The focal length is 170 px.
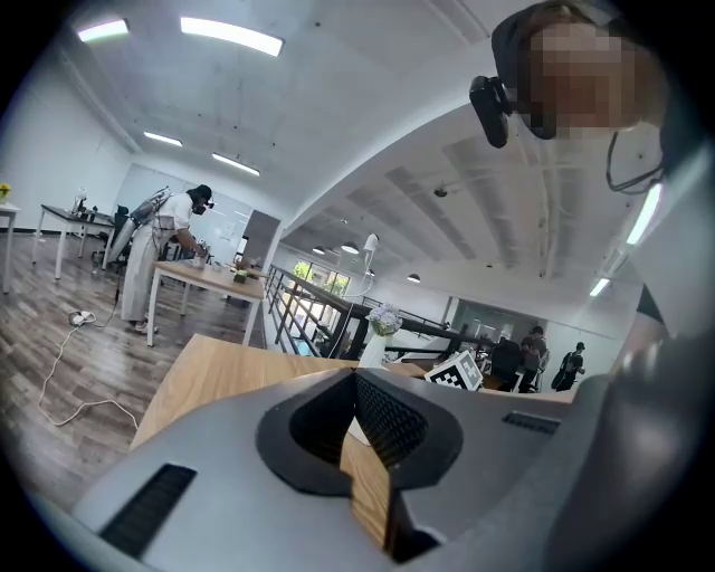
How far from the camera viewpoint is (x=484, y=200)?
8.406 ft

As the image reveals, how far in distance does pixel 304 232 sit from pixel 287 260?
1217 mm

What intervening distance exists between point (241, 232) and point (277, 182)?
1770 mm

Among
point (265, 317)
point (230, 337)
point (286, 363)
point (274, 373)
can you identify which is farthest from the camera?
point (265, 317)

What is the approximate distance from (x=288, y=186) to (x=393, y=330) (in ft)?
17.45

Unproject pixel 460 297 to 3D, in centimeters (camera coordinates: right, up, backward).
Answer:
(332.3, -36.0, -474.6)

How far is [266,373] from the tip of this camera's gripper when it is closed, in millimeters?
486

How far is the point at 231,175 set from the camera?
346.5cm

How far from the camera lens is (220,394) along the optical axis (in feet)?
0.94

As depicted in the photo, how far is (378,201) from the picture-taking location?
4.16 m

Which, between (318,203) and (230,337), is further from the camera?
(318,203)

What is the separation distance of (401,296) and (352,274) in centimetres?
196.6

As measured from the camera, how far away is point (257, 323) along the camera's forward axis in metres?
2.59

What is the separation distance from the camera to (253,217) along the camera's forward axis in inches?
163.34

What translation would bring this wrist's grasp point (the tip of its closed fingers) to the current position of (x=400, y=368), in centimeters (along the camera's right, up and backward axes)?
(25.8, -41.9, -78.7)

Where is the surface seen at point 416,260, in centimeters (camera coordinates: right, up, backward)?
(235.1, 96.6, -614.9)

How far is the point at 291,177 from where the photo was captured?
4183 millimetres

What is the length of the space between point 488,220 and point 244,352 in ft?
14.78

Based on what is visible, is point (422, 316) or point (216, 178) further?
point (422, 316)

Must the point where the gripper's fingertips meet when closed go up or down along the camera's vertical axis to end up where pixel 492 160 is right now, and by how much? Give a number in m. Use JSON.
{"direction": "up", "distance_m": 1.936}

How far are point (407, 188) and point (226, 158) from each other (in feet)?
13.13

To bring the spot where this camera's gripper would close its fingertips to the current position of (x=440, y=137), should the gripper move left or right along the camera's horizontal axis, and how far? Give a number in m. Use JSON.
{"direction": "right", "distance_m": 0.527}

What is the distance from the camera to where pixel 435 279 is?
5.45 m

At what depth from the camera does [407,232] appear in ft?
16.83

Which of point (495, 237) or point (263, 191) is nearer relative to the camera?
point (495, 237)

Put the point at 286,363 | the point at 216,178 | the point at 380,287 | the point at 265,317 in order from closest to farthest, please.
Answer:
1. the point at 286,363
2. the point at 265,317
3. the point at 216,178
4. the point at 380,287

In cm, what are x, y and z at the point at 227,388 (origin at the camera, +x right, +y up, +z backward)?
(-30.9, -24.9, -31.6)
